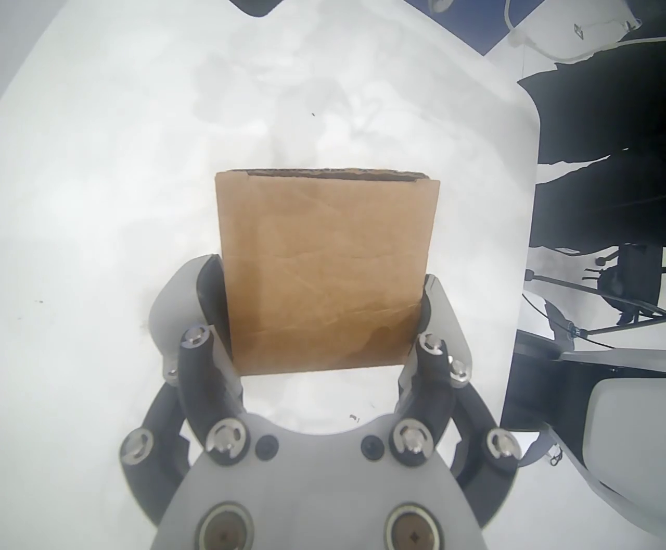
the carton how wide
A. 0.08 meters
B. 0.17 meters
A.

